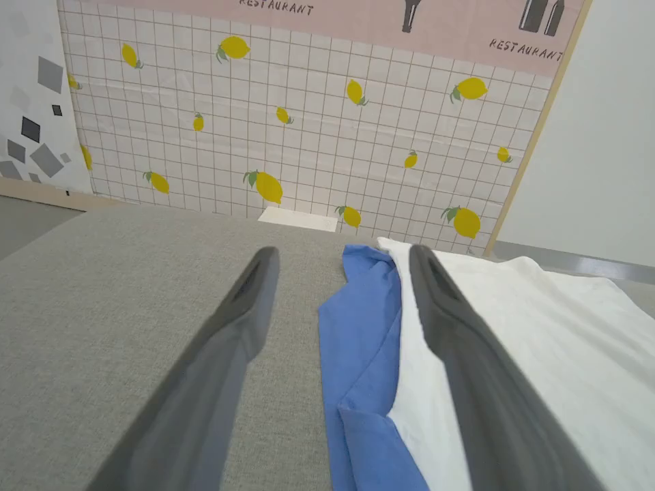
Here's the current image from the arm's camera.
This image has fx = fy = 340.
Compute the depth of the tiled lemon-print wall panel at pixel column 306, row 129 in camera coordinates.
Close to 35.1 in.

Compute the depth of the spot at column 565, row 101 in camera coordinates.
Close to 36.2 in.

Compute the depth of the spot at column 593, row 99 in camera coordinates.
Close to 35.8 in.

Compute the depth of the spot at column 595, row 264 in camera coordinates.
Close to 46.3 in.

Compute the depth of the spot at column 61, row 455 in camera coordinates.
Close to 8.0 in.

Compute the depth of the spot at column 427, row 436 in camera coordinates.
Close to 9.2 in.

